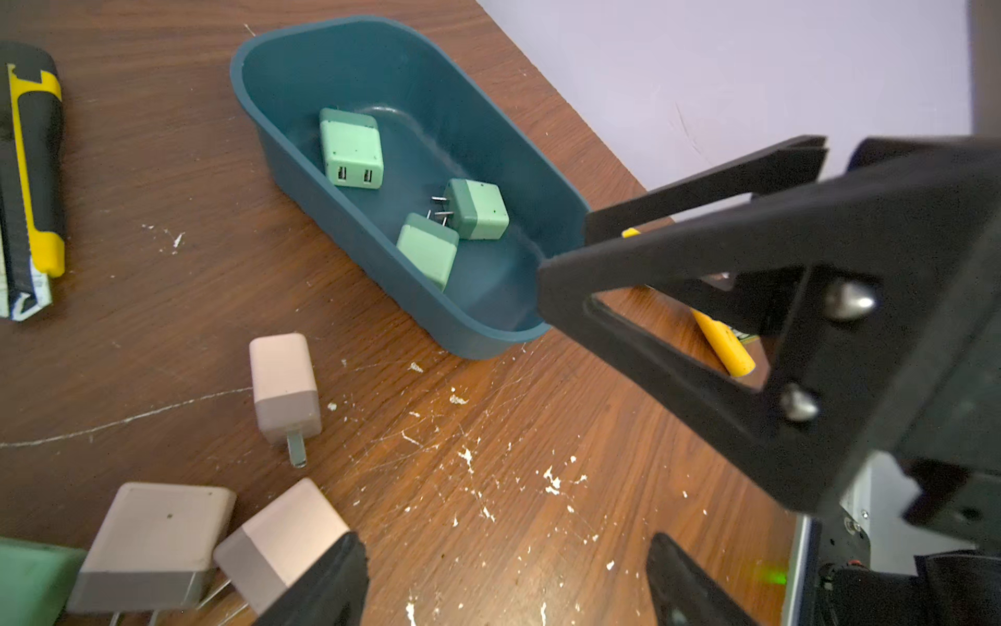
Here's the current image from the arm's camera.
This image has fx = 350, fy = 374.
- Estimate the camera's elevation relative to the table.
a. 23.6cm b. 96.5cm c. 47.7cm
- a
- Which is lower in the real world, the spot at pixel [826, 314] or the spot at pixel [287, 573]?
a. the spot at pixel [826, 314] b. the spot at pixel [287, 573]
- b
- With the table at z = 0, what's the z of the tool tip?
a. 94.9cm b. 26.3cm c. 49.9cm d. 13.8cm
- d
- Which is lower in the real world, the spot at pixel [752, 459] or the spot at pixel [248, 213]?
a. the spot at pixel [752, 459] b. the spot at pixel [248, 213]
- b
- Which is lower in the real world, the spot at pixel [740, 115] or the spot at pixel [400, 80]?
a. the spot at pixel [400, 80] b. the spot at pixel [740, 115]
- a
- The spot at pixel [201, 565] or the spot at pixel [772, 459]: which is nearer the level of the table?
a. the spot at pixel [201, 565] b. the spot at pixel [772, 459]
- a
